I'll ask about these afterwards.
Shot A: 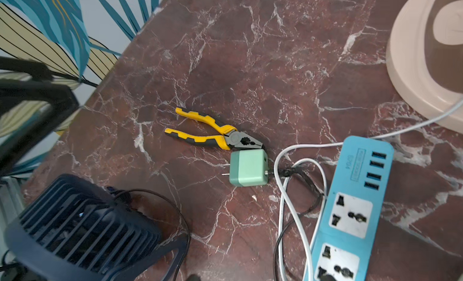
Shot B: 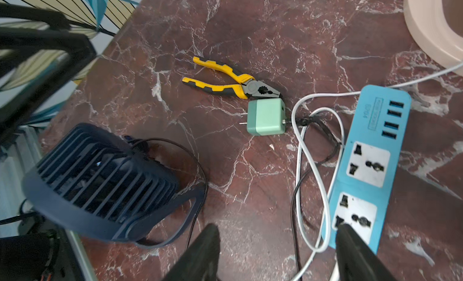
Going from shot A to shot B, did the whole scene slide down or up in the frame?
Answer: up
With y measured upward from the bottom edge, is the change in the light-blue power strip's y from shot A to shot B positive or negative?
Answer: positive
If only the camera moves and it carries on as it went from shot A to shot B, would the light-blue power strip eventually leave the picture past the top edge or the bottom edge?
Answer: the top edge
